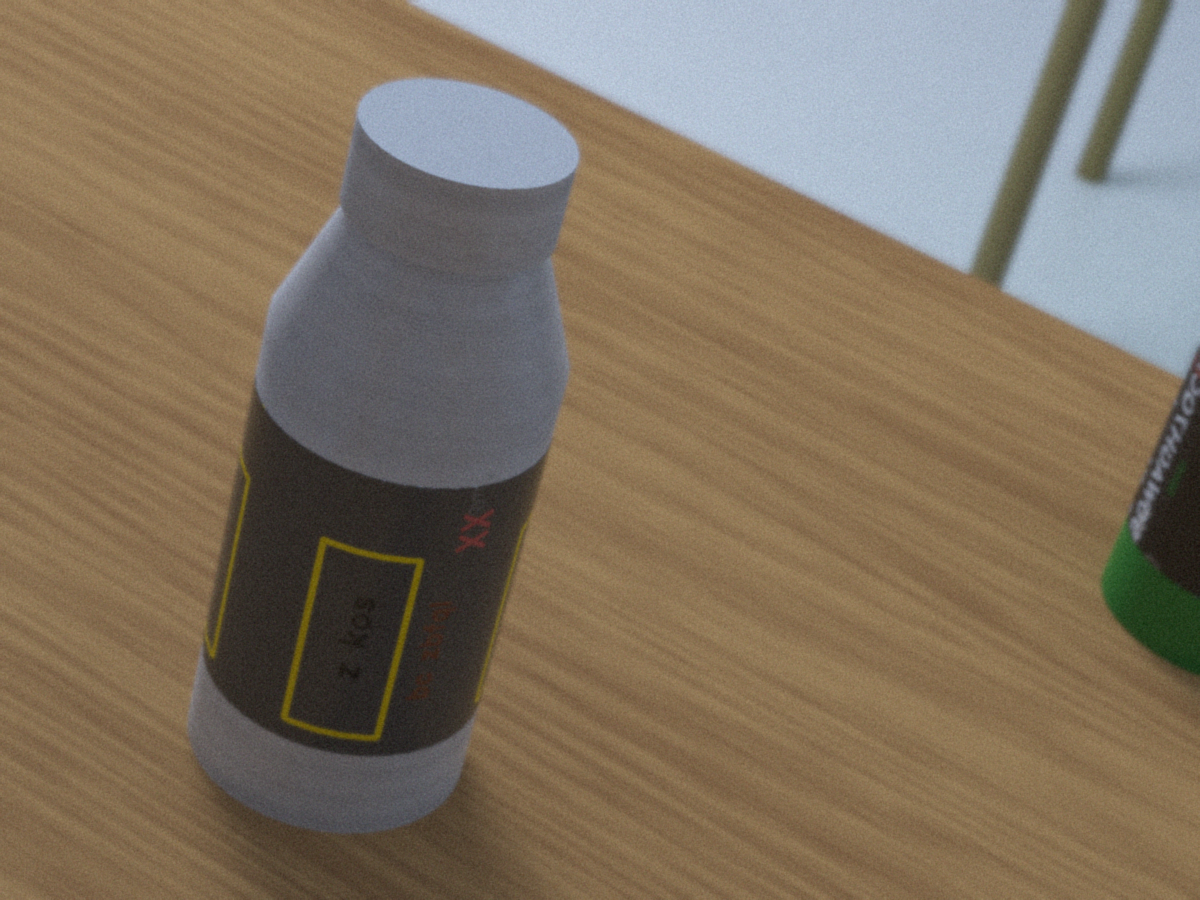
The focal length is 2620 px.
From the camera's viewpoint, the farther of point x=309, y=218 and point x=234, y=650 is point x=309, y=218.
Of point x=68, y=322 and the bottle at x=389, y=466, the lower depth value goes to the bottle at x=389, y=466.
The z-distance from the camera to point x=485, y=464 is 35.4 cm.
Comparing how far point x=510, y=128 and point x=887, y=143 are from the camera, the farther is point x=887, y=143.
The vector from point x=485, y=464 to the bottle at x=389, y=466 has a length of 1.3 cm.
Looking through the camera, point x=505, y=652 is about 43.1 cm away.
